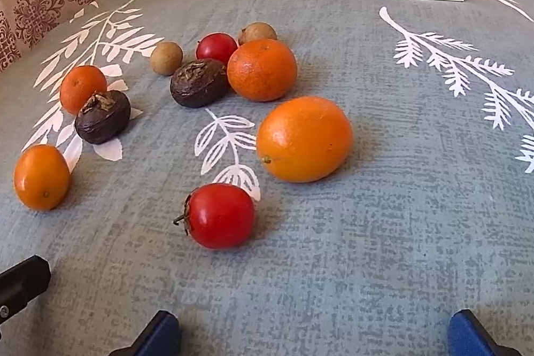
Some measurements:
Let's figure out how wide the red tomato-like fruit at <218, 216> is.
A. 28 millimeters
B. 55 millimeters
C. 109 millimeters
A

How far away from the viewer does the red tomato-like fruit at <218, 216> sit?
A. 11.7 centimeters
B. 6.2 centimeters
A

